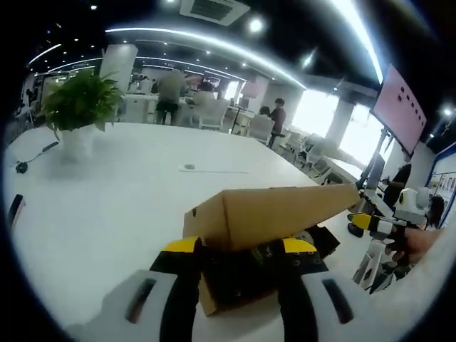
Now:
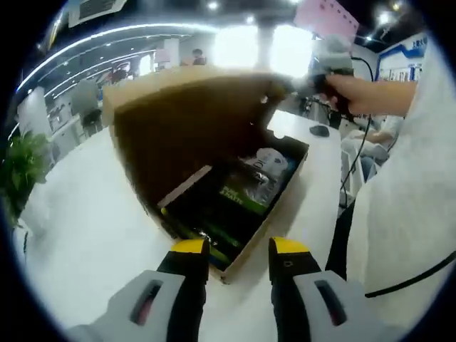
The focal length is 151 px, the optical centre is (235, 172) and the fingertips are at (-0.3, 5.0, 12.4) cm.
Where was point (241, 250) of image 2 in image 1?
[240, 300]
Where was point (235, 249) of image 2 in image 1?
[236, 297]
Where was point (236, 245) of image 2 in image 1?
[239, 295]
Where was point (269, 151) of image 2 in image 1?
[304, 234]
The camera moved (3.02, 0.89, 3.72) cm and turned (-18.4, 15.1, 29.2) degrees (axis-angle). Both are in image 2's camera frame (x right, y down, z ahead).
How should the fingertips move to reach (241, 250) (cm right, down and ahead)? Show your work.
Match in image 1: (240, 300)
Lens distortion: too large to triangulate
Estimated depth ≈ 15.9 cm
Right of the camera ≈ 0.7 cm
Down from the camera ≈ 9.0 cm
Offset = (right, down, depth) − fingertips = (0.7, 9.0, 15.9) − (-0.3, 5.0, 12.4) = (1.0, 4.0, 3.5) cm
If I closed now, would that point be between the fingertips? no
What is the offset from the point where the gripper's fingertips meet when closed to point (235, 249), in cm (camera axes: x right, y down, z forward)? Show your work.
Match in image 1: (236, 297)
Lens distortion: too large to triangulate
Estimated depth ≈ 16.1 cm
Right of the camera ≈ 0.0 cm
Down from the camera ≈ 8.9 cm
Offset = (right, down, depth) − fingertips = (0.0, 8.9, 16.1) − (-0.3, 5.0, 12.4) = (0.3, 3.9, 3.7) cm
If I closed now, would that point be between the fingertips? no
